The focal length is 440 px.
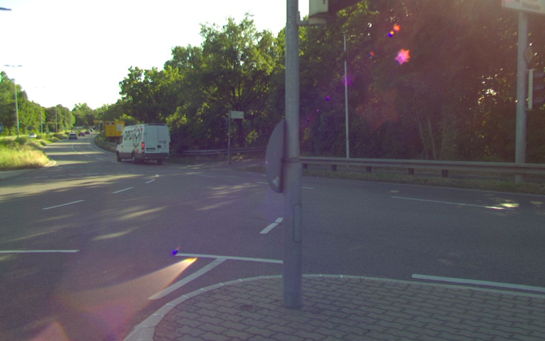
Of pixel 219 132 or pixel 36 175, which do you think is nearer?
pixel 36 175

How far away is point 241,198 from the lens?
11187 mm

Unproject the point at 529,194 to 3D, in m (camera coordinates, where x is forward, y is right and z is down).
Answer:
(11.44, 6.75, 0.61)

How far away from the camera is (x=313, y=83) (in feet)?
82.3

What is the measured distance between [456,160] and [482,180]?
4592mm

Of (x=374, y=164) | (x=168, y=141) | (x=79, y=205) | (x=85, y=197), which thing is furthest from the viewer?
(x=168, y=141)

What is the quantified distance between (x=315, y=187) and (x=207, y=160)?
17949mm

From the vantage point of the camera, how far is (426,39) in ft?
64.4

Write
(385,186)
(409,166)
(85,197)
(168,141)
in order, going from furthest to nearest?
(168,141) > (409,166) > (385,186) > (85,197)

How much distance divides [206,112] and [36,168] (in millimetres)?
12984

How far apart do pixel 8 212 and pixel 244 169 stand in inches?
564

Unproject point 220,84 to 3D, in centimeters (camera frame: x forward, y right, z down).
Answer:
(3083, -367, -595)

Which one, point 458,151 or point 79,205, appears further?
point 458,151

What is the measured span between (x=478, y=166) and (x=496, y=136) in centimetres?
865

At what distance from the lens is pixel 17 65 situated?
5497 cm

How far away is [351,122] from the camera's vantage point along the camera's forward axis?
2320 cm

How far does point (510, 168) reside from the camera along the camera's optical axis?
522 inches

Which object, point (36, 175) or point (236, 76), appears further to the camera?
point (236, 76)

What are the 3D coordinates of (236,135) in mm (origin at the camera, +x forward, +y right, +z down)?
(33805, -2802, -2642)

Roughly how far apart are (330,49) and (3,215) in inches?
793

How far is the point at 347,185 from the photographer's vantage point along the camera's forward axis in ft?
47.1

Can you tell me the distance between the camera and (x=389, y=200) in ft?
34.2

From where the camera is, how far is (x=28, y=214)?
30.9ft
